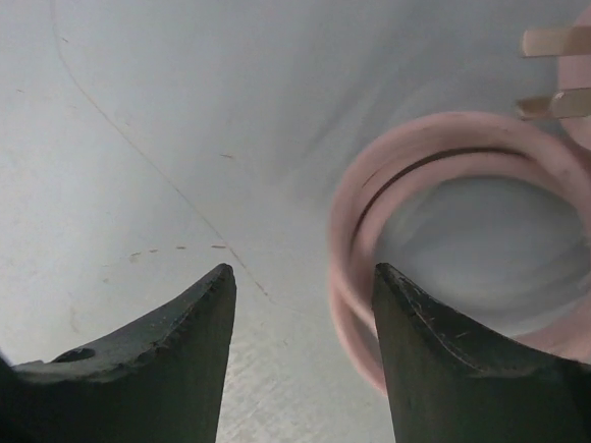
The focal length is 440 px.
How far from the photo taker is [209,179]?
0.582 ft

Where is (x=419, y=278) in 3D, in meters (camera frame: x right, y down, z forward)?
(0.043, 0.020, 0.151)

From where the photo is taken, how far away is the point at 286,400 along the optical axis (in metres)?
0.184

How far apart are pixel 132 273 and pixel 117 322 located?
0.098ft

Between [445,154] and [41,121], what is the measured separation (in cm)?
18.5

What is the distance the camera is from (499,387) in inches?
1.92

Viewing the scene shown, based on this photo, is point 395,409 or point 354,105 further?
point 354,105

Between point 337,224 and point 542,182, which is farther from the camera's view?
point 337,224

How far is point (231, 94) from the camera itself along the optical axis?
16.6 centimetres

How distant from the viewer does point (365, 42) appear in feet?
0.467

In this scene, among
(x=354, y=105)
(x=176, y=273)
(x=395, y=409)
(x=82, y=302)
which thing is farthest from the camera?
(x=82, y=302)

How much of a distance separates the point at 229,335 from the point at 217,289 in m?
0.026

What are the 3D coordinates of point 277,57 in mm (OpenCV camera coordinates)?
(-6, -58, 156)

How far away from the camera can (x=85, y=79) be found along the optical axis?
0.634 ft

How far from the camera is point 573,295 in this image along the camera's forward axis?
0.435ft

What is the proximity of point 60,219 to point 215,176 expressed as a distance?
9.5 centimetres

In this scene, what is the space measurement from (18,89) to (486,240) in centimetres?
21.8

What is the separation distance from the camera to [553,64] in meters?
0.123

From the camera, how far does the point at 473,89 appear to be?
13.2cm

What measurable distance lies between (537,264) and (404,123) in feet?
0.200

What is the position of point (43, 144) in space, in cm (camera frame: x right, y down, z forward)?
(-12.1, -3.7, 21.2)

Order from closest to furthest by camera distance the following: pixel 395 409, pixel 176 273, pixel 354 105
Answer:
1. pixel 395 409
2. pixel 354 105
3. pixel 176 273

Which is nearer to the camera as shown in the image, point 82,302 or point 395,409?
point 395,409
